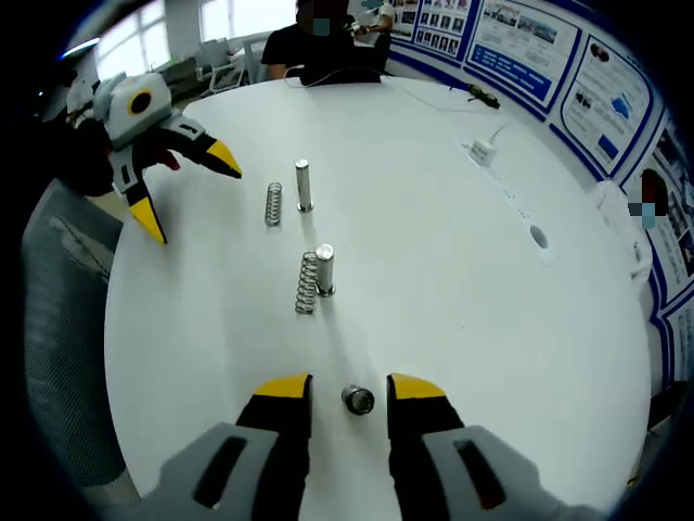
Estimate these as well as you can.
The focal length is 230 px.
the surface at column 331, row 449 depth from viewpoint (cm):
13.0
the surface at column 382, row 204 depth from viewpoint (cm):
24.4
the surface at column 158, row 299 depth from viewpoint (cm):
16.7
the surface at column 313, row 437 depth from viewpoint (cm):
13.3
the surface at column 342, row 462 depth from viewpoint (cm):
12.5
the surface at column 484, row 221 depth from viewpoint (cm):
25.2
